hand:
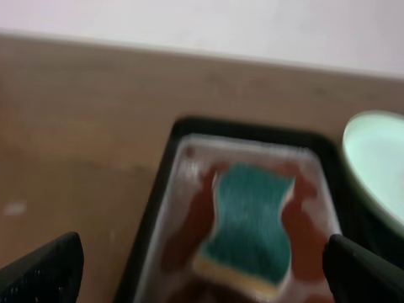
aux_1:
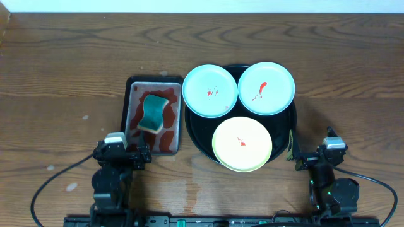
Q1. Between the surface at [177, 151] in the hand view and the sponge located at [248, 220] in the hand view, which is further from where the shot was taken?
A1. the surface at [177, 151] in the hand view

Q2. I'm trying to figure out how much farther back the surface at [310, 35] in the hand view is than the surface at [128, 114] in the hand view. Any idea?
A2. 12.2 centimetres

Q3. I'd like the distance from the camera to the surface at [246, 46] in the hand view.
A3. 55.0 centimetres

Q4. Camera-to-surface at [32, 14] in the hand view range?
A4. 55.1 centimetres

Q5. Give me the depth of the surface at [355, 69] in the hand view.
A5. 56.0 centimetres

